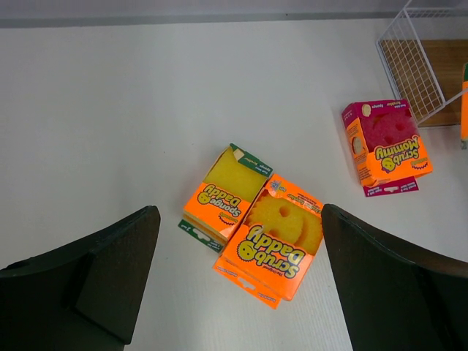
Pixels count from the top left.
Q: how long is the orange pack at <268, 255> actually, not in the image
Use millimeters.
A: 155 millimeters
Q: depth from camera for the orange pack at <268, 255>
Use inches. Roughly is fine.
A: 14 inches
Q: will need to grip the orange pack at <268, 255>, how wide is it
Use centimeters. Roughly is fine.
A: 10 centimeters
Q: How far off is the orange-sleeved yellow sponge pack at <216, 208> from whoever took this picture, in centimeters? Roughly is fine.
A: 36 centimeters
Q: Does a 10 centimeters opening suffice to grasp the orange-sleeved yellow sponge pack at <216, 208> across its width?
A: yep
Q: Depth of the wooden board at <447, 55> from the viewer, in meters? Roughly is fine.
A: 0.57 meters
